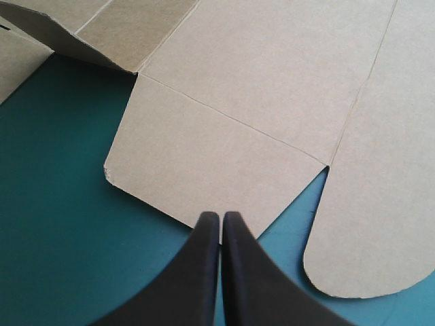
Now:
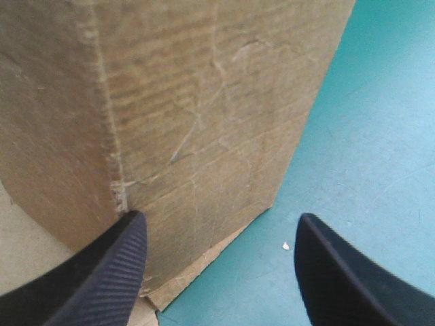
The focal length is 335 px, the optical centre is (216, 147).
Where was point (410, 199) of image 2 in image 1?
[323, 20]
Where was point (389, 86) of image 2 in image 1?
out of view
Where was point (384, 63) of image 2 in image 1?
out of view
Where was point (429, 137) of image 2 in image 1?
out of view
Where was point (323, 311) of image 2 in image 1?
on the gripper
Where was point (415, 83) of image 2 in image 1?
out of view
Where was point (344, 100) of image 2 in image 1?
out of view
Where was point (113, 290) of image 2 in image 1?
on the gripper
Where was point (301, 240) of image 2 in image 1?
on the gripper
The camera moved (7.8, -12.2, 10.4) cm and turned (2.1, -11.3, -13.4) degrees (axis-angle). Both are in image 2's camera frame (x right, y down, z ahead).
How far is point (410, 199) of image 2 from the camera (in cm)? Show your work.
In image 1: (323, 20)
Lens distortion: small
Corrected for the turn = (323, 20) rotated by (-2.1, 11.3, 13.4) degrees = (428, 61)
Disparity in y = 61 − 199 = -138 px
Pixels from centre = 61 − 147 = -86 px
Depth = (focal length × move down − pixels from centre × move ahead) ÷ disparity = (335 × (-12.2) − (-86) × 10.4) ÷ (-138) = (-4087 − (-894.4)) ÷ (-138) = -3192.6 ÷ (-138) = 23.1 cm
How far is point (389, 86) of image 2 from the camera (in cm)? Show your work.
In image 1: out of view, so can't triangulate
Depth ≈ 28.9 cm
